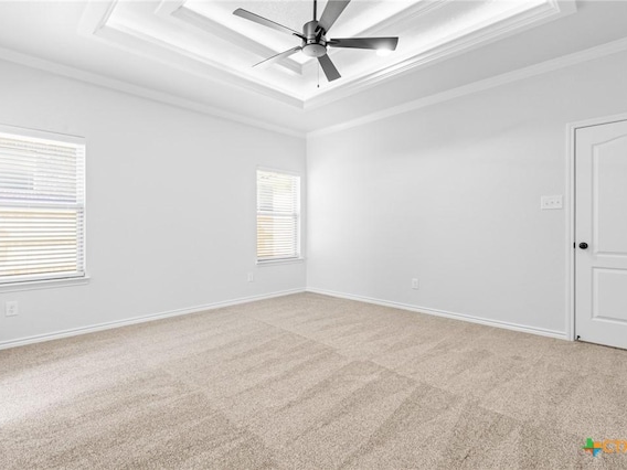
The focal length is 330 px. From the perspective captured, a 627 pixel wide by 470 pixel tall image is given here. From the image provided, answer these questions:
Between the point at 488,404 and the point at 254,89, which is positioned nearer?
the point at 488,404

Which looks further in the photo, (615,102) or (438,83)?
(438,83)

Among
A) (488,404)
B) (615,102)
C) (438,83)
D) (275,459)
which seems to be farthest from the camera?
(438,83)

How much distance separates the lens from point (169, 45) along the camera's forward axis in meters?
3.30

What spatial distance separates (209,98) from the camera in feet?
14.1

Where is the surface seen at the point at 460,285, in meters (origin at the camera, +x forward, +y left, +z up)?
(3.96, -1.78, -0.61)

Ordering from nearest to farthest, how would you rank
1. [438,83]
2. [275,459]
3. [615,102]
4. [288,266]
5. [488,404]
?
[275,459]
[488,404]
[615,102]
[438,83]
[288,266]

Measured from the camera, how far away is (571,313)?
3.18 m

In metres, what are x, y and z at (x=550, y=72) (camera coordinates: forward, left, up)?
(3.28, -2.38, 1.64)

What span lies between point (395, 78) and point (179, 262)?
341 cm

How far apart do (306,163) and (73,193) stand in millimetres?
3402

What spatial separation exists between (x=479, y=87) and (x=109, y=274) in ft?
15.3

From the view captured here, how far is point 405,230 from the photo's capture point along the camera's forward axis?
449cm

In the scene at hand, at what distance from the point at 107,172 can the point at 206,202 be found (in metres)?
1.19

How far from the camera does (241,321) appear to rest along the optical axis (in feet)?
13.1

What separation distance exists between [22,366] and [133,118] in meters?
2.69

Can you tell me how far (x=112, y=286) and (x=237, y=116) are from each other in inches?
109

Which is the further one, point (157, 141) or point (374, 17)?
point (157, 141)

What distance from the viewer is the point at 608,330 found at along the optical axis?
3.01 m

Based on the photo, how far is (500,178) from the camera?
11.9ft

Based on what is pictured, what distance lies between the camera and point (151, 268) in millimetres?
4078

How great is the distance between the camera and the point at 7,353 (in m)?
3.06

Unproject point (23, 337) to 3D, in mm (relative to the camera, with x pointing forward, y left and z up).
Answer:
(3255, 2749, -972)
